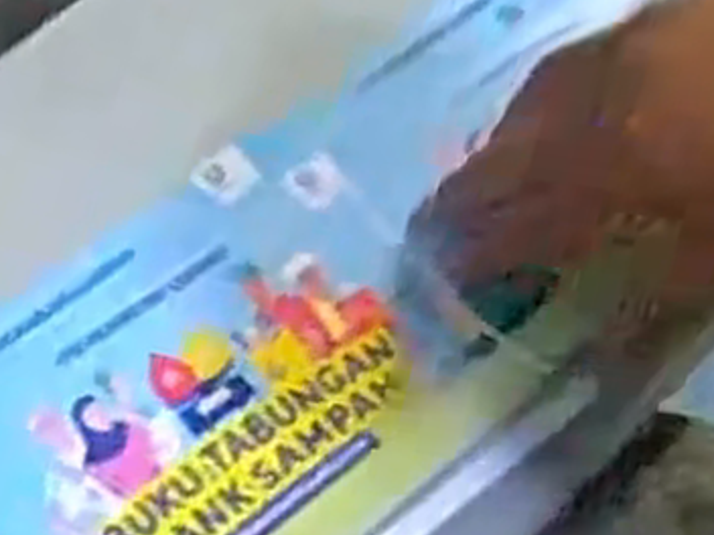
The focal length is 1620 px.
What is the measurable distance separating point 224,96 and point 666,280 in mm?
193

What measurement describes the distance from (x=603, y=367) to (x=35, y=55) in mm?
235

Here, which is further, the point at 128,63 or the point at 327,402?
the point at 128,63

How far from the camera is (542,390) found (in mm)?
480

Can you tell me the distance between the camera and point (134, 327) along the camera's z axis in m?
0.478

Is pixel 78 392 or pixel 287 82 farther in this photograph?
pixel 287 82

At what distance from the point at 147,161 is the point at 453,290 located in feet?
0.494

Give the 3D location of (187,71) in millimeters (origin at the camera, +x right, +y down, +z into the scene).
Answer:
(-62, -72, 597)

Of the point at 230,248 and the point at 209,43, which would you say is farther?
the point at 209,43

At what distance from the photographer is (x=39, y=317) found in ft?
1.558

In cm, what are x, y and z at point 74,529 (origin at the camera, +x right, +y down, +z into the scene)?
(-7.9, 7.3, 45.3)

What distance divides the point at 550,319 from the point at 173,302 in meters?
0.113

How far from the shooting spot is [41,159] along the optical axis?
1.875 ft

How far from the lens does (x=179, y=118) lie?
593 mm

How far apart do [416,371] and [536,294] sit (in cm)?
4.3

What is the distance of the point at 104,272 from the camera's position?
1.590 feet

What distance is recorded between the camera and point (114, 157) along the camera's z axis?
0.582m

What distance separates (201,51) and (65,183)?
73 millimetres

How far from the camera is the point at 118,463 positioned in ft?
1.517

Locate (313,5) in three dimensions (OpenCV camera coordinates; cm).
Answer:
(-1.6, -9.8, 60.8)

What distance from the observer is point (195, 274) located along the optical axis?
0.487 metres
